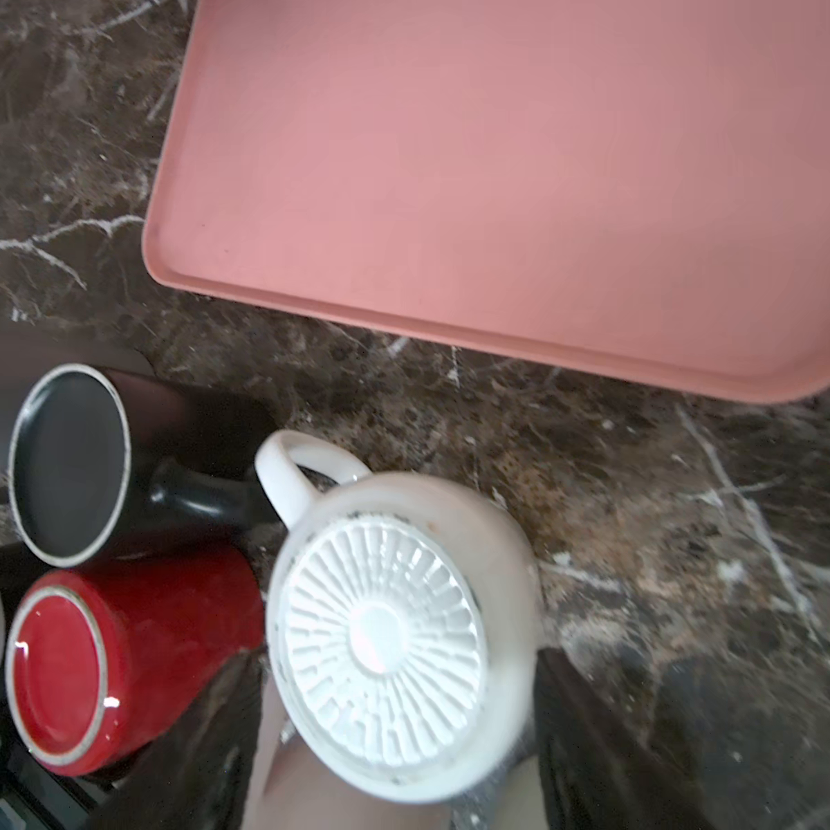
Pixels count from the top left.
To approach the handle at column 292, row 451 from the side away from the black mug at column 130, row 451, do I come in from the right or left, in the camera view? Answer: right
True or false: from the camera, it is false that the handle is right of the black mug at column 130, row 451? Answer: false
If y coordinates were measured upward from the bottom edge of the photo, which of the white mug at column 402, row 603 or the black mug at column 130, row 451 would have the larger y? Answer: the black mug
